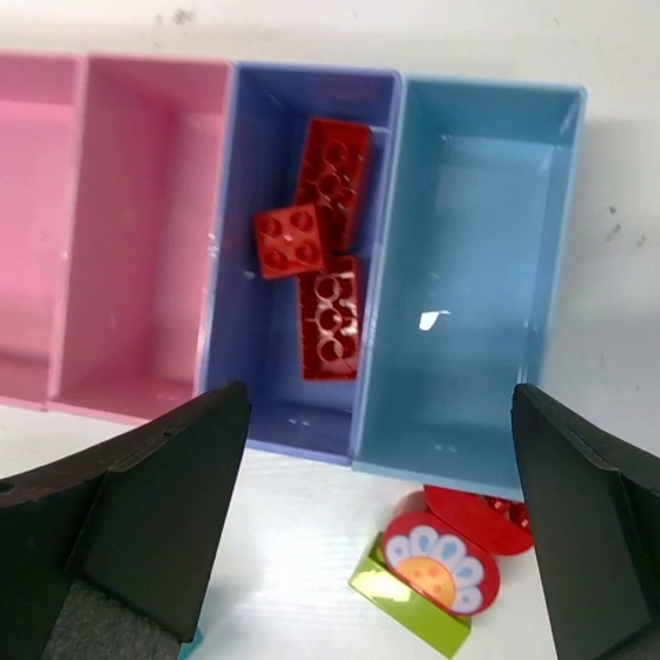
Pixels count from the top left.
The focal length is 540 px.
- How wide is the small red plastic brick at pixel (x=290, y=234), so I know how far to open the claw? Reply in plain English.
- Something like 0.035 metres.
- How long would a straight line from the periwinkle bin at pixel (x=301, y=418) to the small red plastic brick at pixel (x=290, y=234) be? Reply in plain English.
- Estimated: 0.094 metres.
